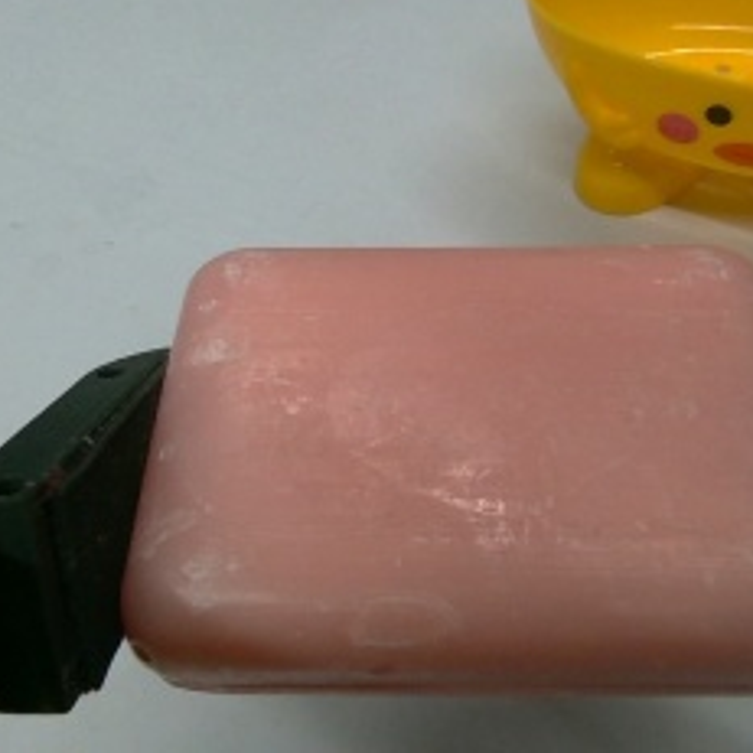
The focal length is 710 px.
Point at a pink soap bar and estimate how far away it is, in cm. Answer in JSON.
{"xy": [493, 493], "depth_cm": 7.0}
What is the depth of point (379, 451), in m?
0.07
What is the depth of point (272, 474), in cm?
7.2
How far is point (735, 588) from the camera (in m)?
0.06
